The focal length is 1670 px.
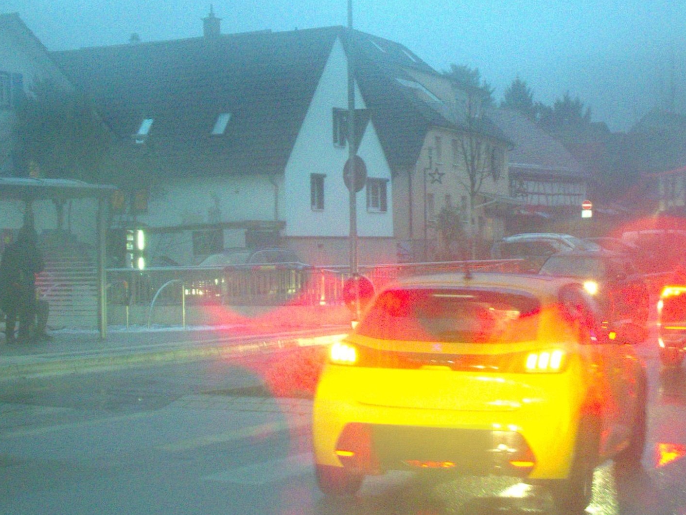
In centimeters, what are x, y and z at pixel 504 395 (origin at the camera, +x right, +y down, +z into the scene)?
(92, 78, 954)

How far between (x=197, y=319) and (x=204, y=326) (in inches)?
6.4

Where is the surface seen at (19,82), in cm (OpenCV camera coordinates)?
(-900, -483, 4624)

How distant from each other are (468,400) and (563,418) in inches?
21.7

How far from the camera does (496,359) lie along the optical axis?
31.5ft

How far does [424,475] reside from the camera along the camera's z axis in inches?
378

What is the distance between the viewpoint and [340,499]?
9.80 metres

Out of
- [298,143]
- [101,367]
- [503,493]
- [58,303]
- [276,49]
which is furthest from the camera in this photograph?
[276,49]

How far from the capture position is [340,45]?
6114cm

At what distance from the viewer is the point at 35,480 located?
1069cm

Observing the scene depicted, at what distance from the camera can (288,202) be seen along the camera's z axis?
5804 cm

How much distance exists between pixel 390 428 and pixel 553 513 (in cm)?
107

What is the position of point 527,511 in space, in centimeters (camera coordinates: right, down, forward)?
(106, 144, 952)

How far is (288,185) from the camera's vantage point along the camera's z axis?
57966 mm

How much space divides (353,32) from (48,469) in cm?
5134

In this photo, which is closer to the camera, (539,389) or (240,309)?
(539,389)

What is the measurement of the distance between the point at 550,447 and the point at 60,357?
12.1m

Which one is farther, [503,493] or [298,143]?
[298,143]

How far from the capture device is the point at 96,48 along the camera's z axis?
66718 millimetres

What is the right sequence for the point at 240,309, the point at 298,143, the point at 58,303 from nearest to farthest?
the point at 58,303 < the point at 240,309 < the point at 298,143

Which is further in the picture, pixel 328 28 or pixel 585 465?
pixel 328 28

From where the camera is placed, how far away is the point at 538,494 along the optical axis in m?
9.49

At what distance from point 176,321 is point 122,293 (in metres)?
1.65
